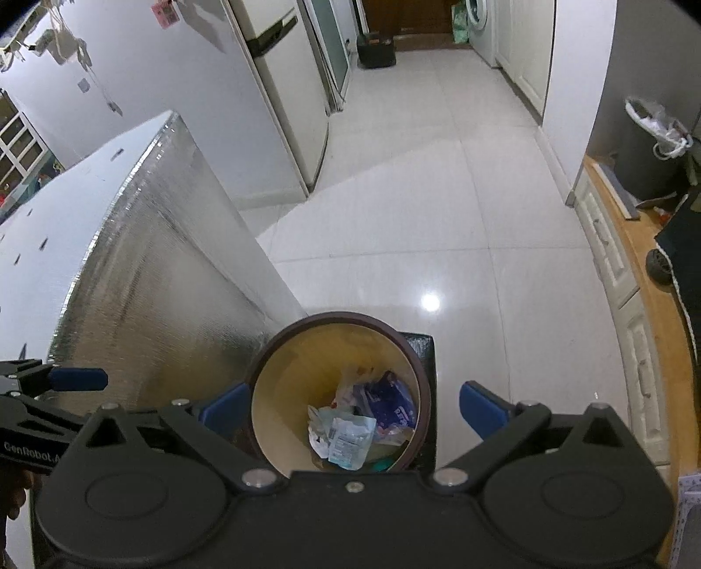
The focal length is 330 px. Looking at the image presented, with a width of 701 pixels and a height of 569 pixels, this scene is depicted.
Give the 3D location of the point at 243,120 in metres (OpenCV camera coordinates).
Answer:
(-0.393, -0.636, 0.949)

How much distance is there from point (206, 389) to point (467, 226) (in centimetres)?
97.8

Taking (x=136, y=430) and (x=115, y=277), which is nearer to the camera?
(x=136, y=430)

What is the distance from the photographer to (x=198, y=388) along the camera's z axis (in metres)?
0.448

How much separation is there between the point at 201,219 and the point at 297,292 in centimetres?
64.5

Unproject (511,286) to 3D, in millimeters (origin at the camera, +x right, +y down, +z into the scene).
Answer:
(486, -56, 954)

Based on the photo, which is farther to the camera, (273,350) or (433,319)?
(433,319)

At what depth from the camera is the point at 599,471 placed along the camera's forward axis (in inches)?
1.84

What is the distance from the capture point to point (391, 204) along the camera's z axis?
1199mm

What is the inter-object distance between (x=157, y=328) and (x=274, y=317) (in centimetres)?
32.2

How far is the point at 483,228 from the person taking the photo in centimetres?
107.3

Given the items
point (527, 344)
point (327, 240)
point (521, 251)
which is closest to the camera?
point (527, 344)

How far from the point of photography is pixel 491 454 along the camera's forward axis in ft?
0.205

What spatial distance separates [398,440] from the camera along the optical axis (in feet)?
1.521

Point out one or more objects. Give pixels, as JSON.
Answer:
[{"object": "black block", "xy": [422, 354]}]

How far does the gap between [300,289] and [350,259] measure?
0.665 feet

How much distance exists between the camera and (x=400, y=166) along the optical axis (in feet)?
4.238

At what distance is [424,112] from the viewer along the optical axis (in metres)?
1.468
